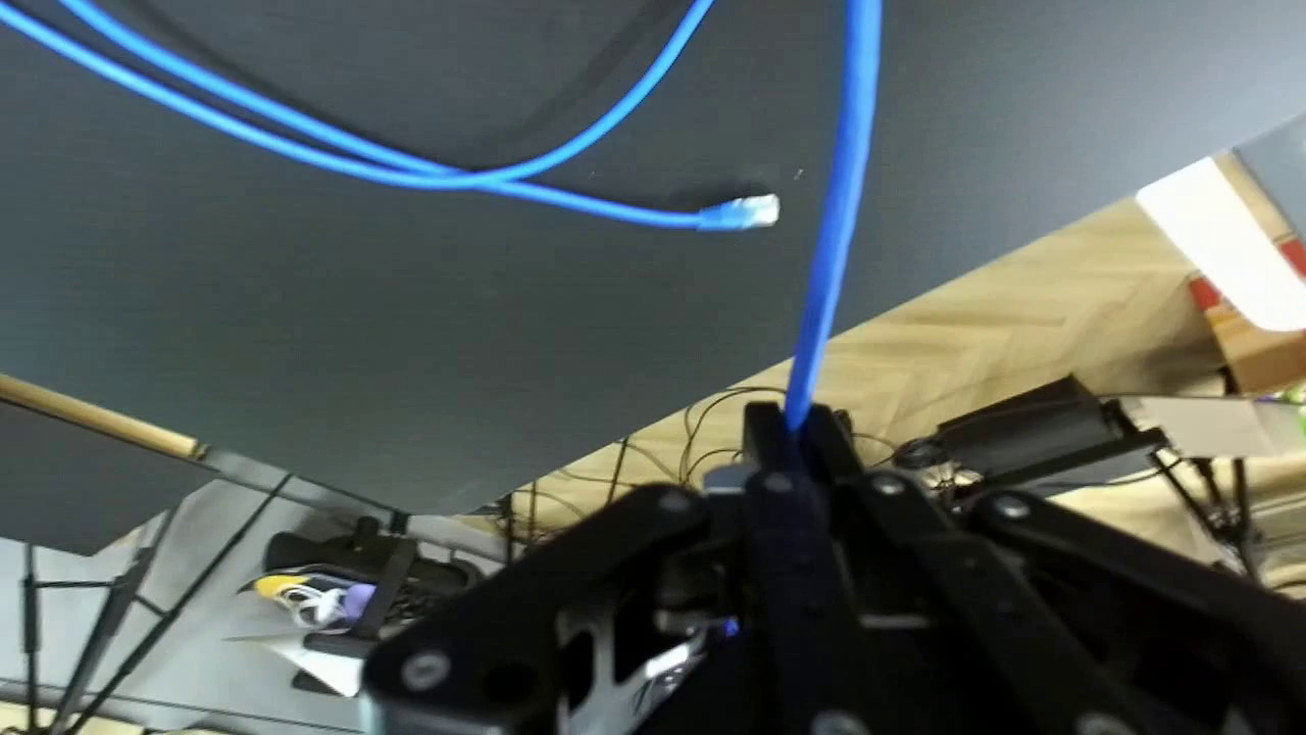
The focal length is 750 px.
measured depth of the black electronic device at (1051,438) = 169 centimeters
